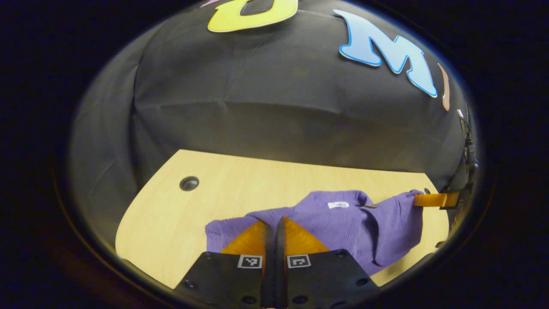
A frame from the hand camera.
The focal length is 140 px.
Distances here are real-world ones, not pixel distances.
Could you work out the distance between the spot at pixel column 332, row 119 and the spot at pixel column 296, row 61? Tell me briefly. Estimated: 17.8 centimetres.
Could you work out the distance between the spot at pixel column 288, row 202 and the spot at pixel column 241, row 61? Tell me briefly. Estimated: 37.6 centimetres.
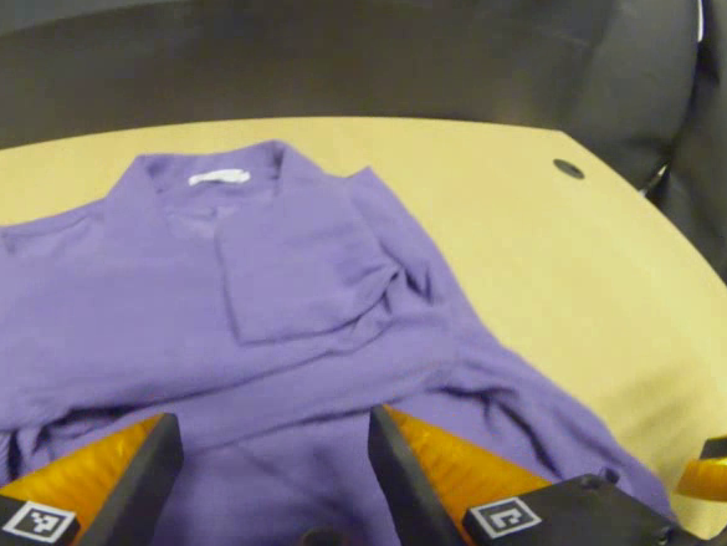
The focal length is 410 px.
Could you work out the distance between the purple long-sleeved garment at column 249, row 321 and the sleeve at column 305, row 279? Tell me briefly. Estimated: 5.1 centimetres.
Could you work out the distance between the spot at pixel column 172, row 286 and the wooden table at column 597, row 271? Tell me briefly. Estimated: 36.1 centimetres.
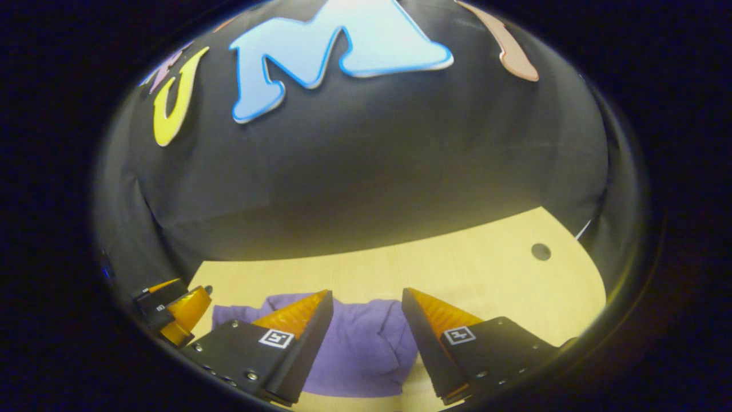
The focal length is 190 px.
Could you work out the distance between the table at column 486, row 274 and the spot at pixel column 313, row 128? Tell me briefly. Estimated: 42.2 centimetres.
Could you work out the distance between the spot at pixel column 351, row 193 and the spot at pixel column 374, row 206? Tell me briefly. Estimated: 5.1 centimetres.
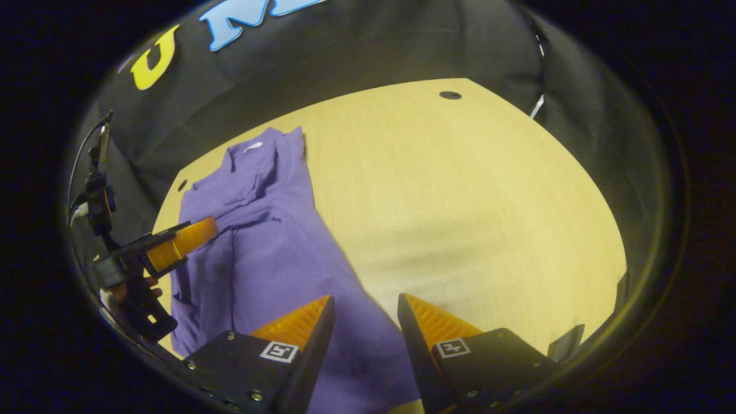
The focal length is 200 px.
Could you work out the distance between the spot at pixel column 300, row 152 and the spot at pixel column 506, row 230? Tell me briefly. Estimated: 34.3 centimetres.
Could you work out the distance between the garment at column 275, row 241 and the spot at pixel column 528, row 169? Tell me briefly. Estimated: 39.8 centimetres.
